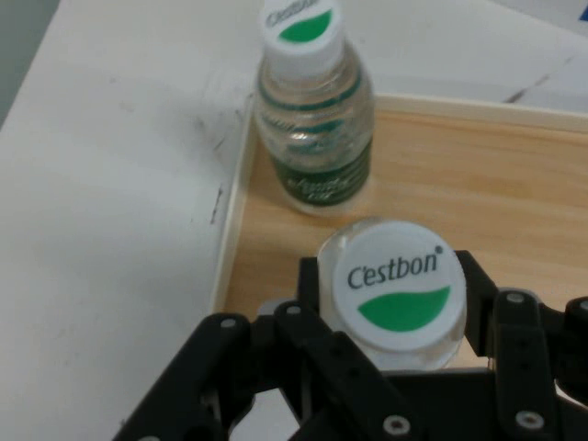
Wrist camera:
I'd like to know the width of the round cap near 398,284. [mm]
39 mm

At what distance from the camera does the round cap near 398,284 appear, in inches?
6.6 in

